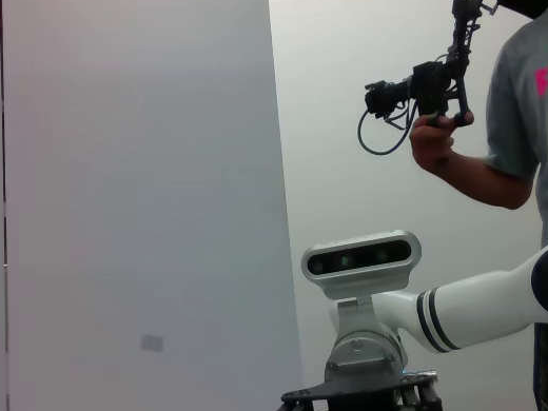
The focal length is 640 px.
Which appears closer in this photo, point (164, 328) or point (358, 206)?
point (164, 328)

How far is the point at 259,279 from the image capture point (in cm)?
86.4

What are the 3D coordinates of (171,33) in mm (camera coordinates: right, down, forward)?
(-147, -246, 922)

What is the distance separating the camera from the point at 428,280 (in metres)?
1.970

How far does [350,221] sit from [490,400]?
66.9 cm

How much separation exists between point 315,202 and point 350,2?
70.9cm

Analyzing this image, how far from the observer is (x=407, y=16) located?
2151mm

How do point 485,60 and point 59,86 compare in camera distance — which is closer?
point 59,86

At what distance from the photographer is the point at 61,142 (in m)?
0.879

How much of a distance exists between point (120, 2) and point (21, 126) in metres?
0.226

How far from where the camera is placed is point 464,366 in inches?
75.78

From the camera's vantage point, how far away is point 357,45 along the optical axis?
2138 mm

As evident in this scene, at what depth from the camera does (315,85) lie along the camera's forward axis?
211.1 centimetres

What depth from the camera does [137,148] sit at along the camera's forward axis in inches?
34.93

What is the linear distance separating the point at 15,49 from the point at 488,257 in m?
1.538

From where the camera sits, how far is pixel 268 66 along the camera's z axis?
922mm

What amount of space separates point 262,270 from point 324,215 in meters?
1.158

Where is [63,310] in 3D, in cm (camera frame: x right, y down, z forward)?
(-27.4, 13.7, 83.6)

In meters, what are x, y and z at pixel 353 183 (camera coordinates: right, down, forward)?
(0.252, -0.068, 2.036)

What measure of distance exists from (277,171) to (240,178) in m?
0.052

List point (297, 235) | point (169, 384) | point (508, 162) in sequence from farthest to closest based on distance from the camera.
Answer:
point (297, 235), point (508, 162), point (169, 384)

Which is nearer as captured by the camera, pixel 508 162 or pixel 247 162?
pixel 247 162

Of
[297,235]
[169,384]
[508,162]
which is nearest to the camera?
[169,384]
